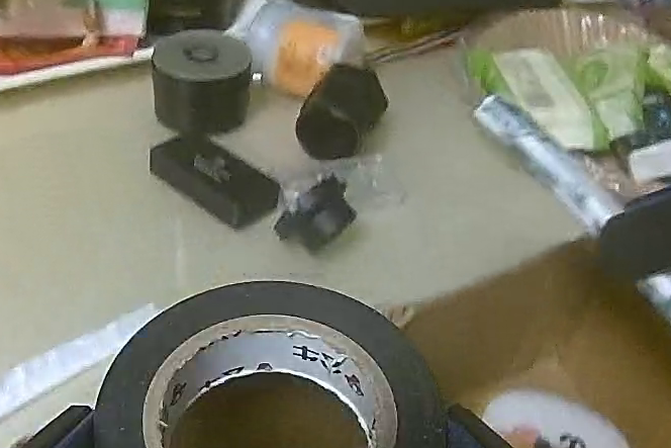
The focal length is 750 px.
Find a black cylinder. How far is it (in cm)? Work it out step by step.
Location: (202, 81)
Edge pixels: (153, 86), (252, 79)
Size in the image = √((252 - 153)² + (86 - 79)²) = 99 px
Actual size ≈ 5.7 cm
Distance from the camera = focal length × actual size / size in the image = 750 × 5.7 / 99 = 43.2 cm
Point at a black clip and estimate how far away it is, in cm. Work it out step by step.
Location: (315, 212)
Edge pixels: (291, 243), (345, 189)
Size in the image = √((345 - 291)² + (243 - 189)²) = 76 px
Actual size ≈ 3.6 cm
Distance from the camera = focal length × actual size / size in the image = 750 × 3.6 / 76 = 35.5 cm
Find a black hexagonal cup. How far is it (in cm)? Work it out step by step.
Location: (341, 109)
Edge pixels: (311, 156), (371, 69)
Size in the image = √((371 - 311)² + (156 - 69)²) = 106 px
Actual size ≈ 6.1 cm
Distance from the camera = focal length × actual size / size in the image = 750 × 6.1 / 106 = 43.2 cm
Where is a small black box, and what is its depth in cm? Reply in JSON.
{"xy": [212, 180], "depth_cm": 37.6}
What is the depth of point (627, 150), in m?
0.407
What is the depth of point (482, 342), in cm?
26.7
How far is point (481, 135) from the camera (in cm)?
45.7
